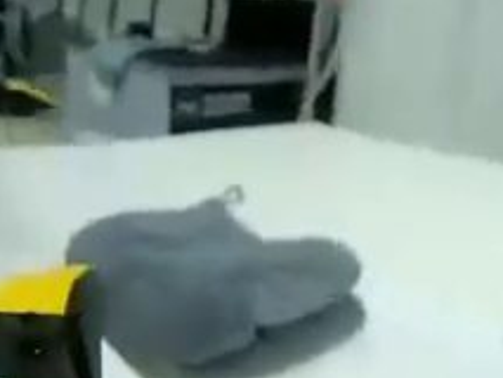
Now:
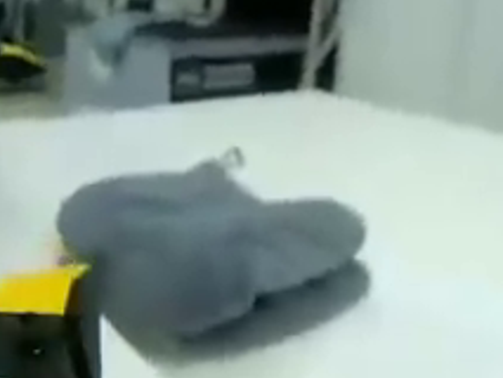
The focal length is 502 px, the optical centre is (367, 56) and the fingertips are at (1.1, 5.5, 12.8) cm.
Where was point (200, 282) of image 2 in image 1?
[202, 313]
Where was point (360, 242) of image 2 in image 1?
[356, 277]
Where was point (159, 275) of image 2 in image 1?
[162, 303]
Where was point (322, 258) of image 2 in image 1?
[320, 293]
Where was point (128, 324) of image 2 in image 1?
[132, 351]
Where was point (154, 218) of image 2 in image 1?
[158, 253]
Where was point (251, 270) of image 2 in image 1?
[252, 304]
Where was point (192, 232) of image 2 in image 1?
[195, 267]
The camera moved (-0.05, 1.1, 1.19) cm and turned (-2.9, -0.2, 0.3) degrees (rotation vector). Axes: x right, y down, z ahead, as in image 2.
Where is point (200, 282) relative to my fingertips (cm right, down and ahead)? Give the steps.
Same point in image 1: (202, 313)
Lens distortion: too large to triangulate
Depth ≈ 24.3 cm
Right of the camera ≈ -9.1 cm
Down from the camera ≈ 12.3 cm
From the fingertips = (right, down, depth) - fingertips = (-9.1, 12.3, 24.3) - (1.1, 5.5, 12.8) = (-10.2, 6.8, 11.5) cm
Between the fingers? no
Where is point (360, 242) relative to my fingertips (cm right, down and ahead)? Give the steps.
Same point in image 1: (356, 277)
Lens distortion: too large to triangulate
Depth ≈ 32.8 cm
Right of the camera ≈ -0.5 cm
Down from the camera ≈ 12.7 cm
From the fingertips = (right, down, depth) - fingertips = (-0.5, 12.7, 32.8) - (1.1, 5.5, 12.8) = (-1.6, 7.2, 20.0) cm
Between the fingers? no
